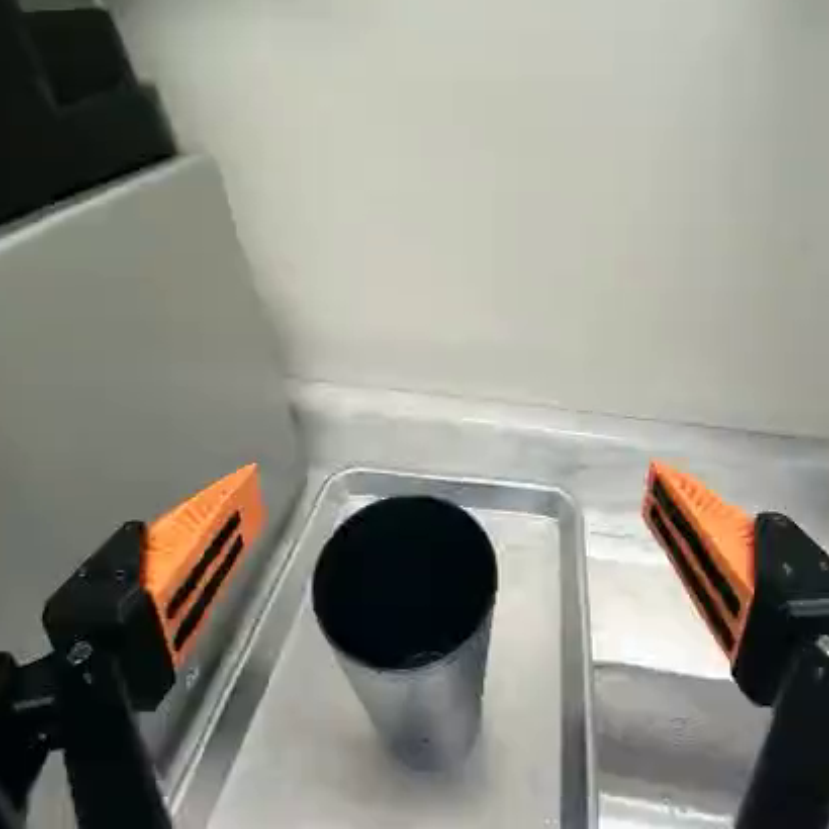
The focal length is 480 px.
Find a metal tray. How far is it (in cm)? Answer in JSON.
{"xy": [294, 757], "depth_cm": 30.9}
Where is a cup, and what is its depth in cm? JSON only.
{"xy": [405, 575], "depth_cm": 28.7}
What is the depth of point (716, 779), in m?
0.339
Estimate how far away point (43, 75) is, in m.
0.198
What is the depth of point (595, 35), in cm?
26.9
